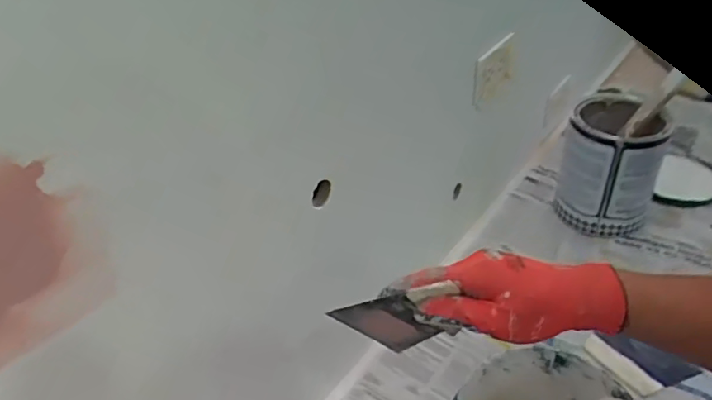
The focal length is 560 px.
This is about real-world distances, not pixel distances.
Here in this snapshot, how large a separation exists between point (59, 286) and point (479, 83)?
2.105ft

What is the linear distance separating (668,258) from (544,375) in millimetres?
501

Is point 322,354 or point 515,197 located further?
point 515,197

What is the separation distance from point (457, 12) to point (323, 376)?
1.558ft

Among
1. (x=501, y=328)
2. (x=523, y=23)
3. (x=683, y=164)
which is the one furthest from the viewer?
(x=683, y=164)

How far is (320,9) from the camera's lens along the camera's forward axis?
1.806ft

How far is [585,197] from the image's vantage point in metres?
0.967

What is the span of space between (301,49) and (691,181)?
938 mm

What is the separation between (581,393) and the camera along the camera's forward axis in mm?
586

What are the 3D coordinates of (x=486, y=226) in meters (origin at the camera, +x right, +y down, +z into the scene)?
(0.243, 0.048, 1.038)

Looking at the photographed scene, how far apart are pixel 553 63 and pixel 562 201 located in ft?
0.988

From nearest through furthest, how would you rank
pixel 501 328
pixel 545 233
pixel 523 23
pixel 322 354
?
pixel 501 328 < pixel 322 354 < pixel 523 23 < pixel 545 233

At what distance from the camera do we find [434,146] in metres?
0.998

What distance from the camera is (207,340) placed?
0.573 metres

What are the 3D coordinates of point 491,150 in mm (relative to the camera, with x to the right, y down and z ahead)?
(262, -97, 1087)

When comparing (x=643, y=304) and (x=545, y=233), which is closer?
(x=643, y=304)

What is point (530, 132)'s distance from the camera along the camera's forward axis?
115.4 centimetres

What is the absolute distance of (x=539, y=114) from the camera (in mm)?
1149

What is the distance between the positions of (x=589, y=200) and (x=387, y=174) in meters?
0.352

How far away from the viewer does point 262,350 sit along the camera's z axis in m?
0.625

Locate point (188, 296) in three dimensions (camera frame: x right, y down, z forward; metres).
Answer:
(-0.158, 0.091, 0.529)

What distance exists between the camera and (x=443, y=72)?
2.637ft

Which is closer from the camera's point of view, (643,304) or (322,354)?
(643,304)
